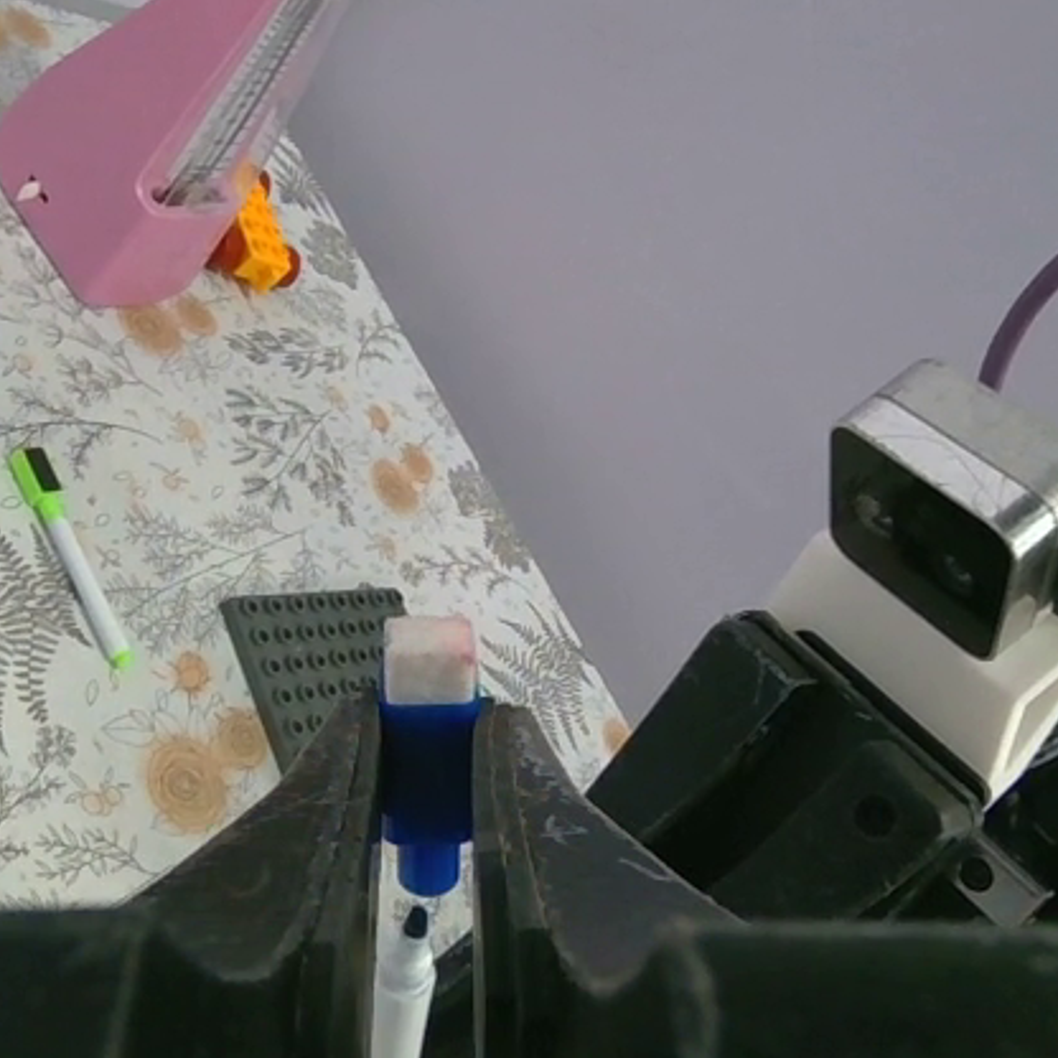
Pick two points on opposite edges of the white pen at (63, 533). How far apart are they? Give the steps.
Real size ≈ 10.6 cm
Opposite edges: (21, 449), (128, 662)
Size in the image = √((128 − 21)² + (662 − 449)²) = 238 px
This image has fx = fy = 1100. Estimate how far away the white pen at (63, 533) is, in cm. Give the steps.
Distance = focal length × real size ÷ size in the image = 1100 × 10.6 ÷ 238 = 49.0 cm
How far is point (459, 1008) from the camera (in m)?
0.196
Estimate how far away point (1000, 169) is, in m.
0.642
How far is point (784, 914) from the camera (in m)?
0.193
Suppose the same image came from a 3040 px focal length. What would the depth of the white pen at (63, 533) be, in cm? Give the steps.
Distance = focal length × real size ÷ size in the image = 3040 × 10.6 ÷ 238 = 135.4 cm
